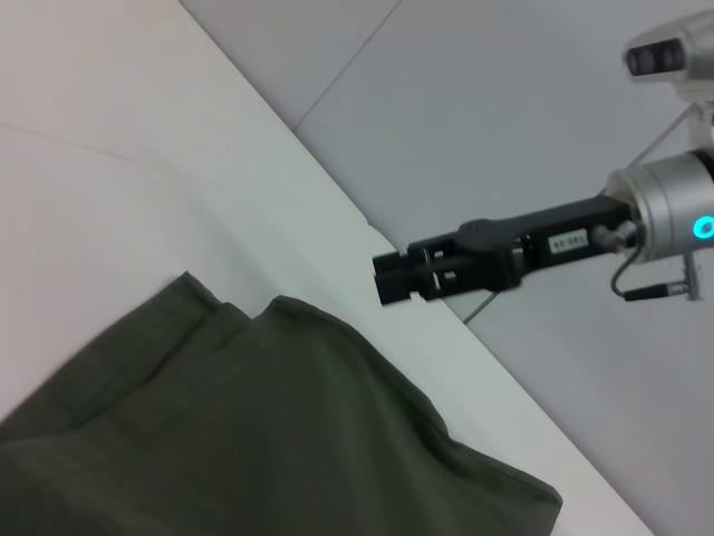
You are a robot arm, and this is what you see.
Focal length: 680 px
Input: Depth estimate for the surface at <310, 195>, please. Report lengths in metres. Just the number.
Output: 0.78
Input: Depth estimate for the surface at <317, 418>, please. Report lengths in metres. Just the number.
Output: 0.41
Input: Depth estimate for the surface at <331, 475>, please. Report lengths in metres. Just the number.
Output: 0.37
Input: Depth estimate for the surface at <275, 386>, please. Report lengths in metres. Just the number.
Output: 0.40
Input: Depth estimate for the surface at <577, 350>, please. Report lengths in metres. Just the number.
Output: 0.79
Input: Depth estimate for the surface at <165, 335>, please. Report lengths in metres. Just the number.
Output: 0.35
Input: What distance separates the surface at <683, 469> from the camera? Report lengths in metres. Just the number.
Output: 0.74
